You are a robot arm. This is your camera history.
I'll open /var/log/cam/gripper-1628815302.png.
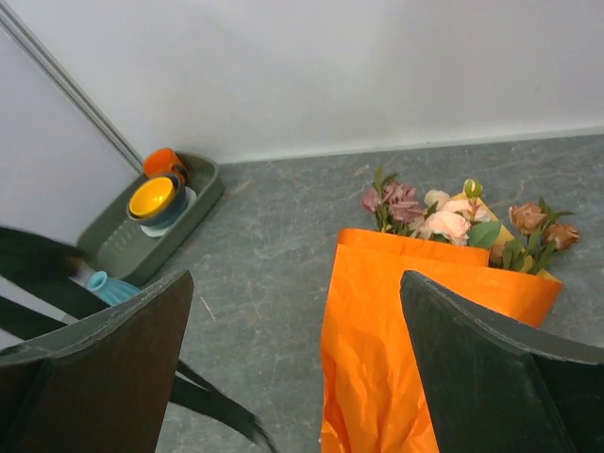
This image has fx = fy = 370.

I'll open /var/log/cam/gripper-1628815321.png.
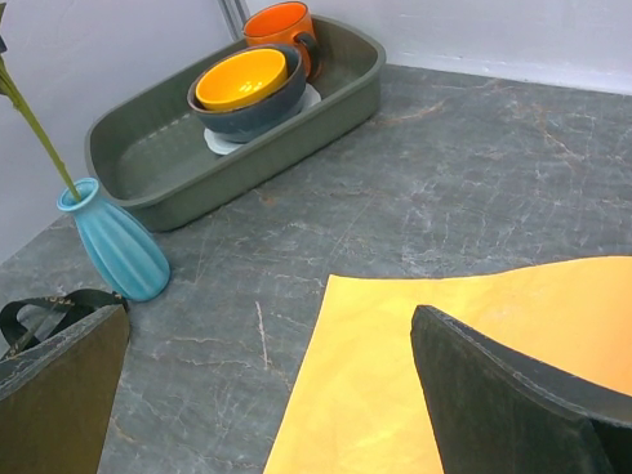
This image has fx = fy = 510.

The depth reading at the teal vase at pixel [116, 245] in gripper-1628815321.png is 42.7 cm.
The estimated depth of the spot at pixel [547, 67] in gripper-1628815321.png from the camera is 55.7 cm.
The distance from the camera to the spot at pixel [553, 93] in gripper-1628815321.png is 53.1 cm.
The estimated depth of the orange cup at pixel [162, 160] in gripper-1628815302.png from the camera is 89.5 cm.
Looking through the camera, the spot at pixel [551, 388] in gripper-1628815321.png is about 8.8 cm away.
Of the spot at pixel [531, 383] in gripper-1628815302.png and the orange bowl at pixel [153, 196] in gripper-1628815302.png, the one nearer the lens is the spot at pixel [531, 383] in gripper-1628815302.png.
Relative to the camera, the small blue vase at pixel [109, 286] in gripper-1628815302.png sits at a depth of 64.0 cm.
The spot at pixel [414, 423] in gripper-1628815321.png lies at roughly 32.1 cm from the camera.
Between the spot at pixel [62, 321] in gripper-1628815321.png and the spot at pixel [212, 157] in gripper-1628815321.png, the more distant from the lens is the spot at pixel [212, 157] in gripper-1628815321.png.
